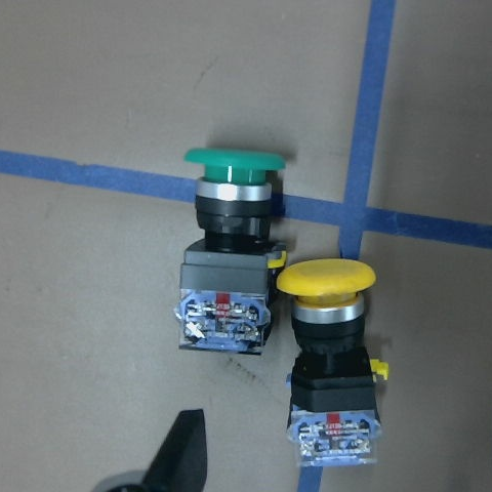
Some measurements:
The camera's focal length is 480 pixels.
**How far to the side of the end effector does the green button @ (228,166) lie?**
Approximately 4.2 cm left.

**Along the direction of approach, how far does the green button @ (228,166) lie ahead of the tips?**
Close to 2.0 cm.

